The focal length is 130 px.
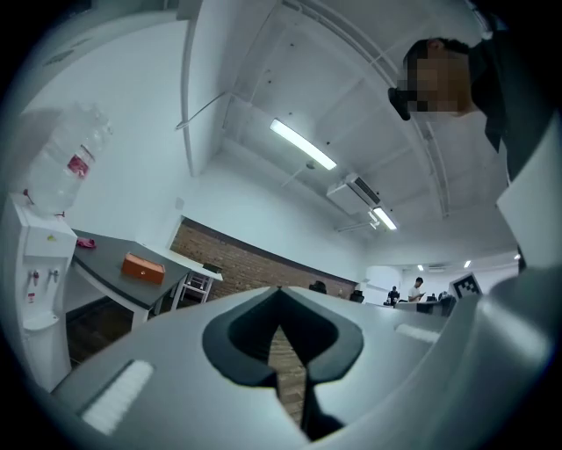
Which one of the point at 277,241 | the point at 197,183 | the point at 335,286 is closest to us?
the point at 197,183

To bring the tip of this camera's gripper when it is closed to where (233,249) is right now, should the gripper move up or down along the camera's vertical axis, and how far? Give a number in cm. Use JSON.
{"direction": "down", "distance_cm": 40.8}

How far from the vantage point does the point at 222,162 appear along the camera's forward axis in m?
2.393

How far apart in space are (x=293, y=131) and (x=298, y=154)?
76.0cm

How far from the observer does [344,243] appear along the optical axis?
11.549 ft

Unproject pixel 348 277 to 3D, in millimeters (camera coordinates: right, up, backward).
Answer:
(2024, -1512, -3355)

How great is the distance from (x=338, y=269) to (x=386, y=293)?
2841 mm

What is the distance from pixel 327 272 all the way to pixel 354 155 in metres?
2.640

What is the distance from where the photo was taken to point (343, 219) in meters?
3.427

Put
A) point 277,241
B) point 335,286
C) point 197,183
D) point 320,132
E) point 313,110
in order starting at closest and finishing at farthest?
point 313,110 → point 320,132 → point 197,183 → point 277,241 → point 335,286

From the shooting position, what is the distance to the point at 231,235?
89.04 inches

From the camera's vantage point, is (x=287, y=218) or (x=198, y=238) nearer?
(x=198, y=238)

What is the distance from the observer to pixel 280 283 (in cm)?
260.3

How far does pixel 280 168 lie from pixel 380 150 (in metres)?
1.847

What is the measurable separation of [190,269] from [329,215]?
129.13 inches

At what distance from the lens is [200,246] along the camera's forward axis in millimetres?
2100

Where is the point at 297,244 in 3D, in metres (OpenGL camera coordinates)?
(0.445, -0.451, -2.820)

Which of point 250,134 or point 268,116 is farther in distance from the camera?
point 250,134

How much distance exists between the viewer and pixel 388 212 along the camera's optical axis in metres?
2.823

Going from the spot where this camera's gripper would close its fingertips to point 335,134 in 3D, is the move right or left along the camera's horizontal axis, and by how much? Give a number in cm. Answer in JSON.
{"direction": "right", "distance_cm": 93.0}

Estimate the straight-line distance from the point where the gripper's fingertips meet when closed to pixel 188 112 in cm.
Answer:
161.0

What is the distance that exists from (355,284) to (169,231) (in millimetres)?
4802

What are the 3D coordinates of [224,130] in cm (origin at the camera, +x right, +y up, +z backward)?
(-90.6, 162.8, -196.0)

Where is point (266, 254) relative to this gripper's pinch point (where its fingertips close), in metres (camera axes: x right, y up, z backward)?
(-0.206, -0.554, -2.487)

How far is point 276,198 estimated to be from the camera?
2789 mm

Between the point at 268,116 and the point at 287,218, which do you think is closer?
the point at 268,116

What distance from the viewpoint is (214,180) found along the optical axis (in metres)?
2.271
